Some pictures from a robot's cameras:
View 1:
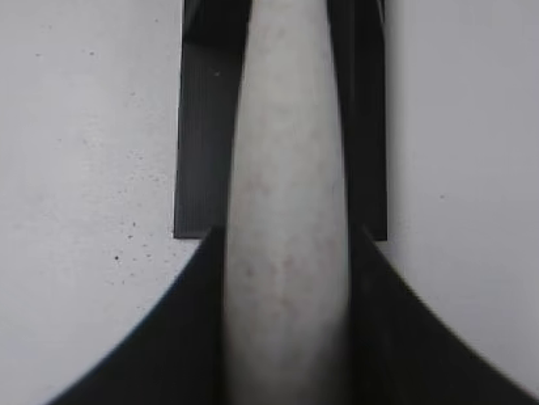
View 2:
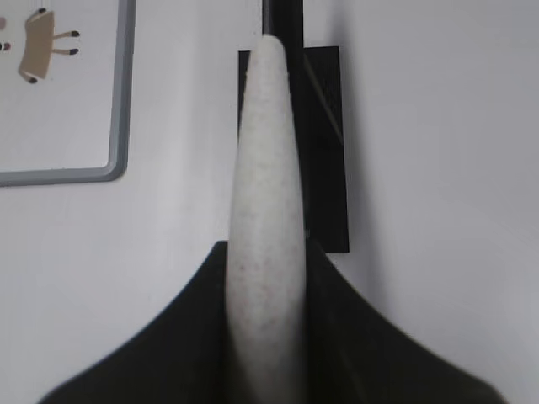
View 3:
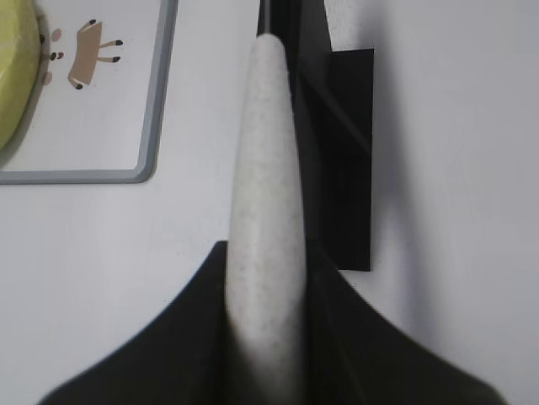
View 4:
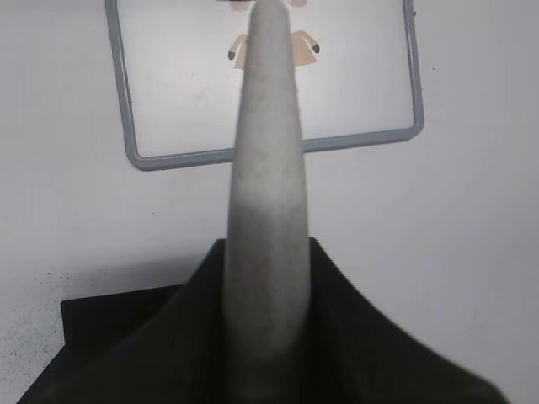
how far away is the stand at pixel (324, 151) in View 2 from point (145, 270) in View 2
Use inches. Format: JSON {"value_in": 5.9}
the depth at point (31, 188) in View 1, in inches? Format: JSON {"value_in": 9.3}
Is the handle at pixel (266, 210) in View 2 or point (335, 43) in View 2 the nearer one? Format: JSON {"value": "handle at pixel (266, 210) in View 2"}
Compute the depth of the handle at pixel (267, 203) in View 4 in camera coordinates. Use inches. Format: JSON {"value_in": 3.6}
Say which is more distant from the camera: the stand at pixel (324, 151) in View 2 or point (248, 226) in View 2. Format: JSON {"value": "stand at pixel (324, 151) in View 2"}
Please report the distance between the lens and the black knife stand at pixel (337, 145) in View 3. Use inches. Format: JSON {"value_in": 9.9}
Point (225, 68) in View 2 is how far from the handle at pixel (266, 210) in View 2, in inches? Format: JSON {"value_in": 9.9}
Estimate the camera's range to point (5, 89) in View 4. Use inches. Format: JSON {"value_in": 11.1}
